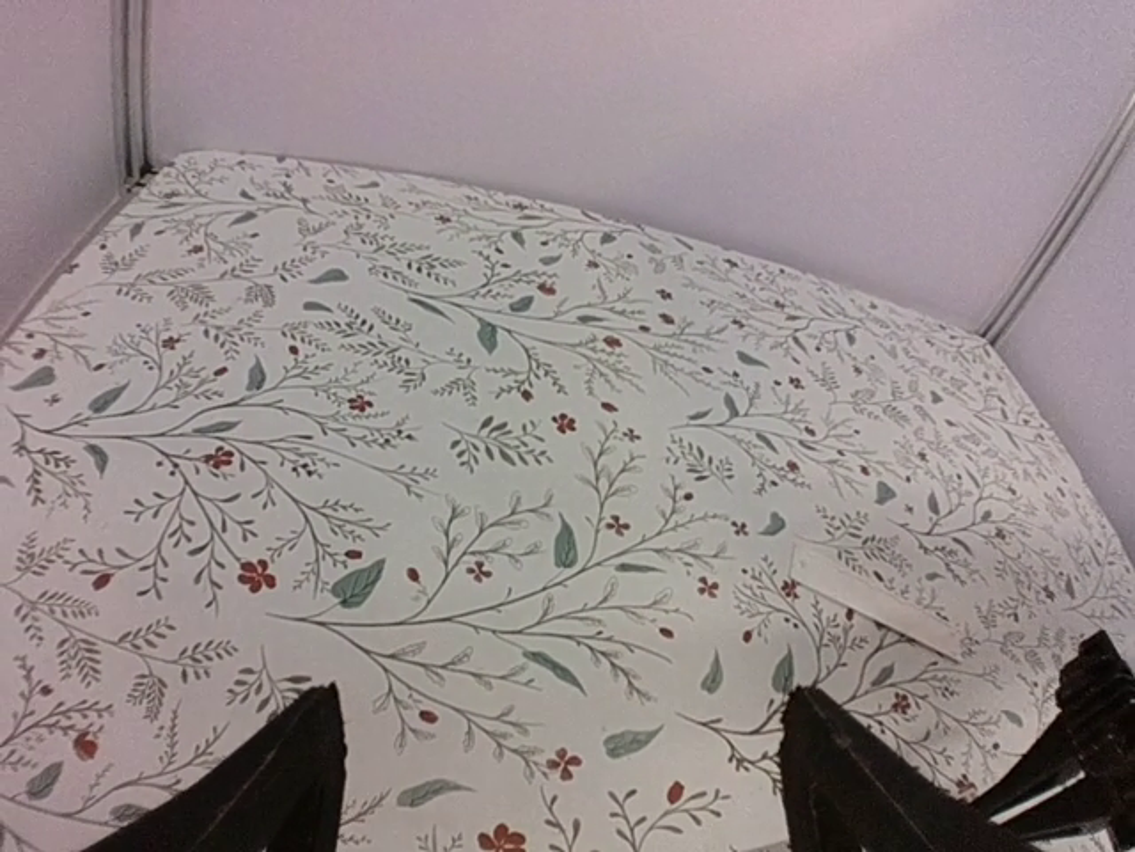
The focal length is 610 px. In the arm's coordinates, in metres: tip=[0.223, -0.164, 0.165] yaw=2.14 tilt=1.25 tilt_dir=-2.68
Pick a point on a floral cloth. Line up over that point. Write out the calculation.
Floral cloth: at (483, 460)
Going straight down, the gripper lands at: (442, 822)
Error right in the image ≈ 0.003 m
Error up in the image ≈ 0.198 m
Image right, in the arm's axes = (cos(yaw), sin(yaw)) = (cos(2.14), sin(2.14)) = (-0.539, 0.842)
Image up, in the arm's axes = (-sin(yaw), cos(yaw)) = (-0.842, -0.539)
Move = error right · image right + error up · image up = 0.003 · (-0.539, 0.842) + 0.198 · (-0.842, -0.539) = (-0.168, -0.104) m
Goal = tip + move = (0.223, -0.164) + (-0.168, -0.104) = (0.055, -0.268) m
Length of the move = √((-0.168)² + (-0.104)²) = 0.198 m
Lined up to begin with (within 0.02 m)? 0.198 ≥ 0.02, so no
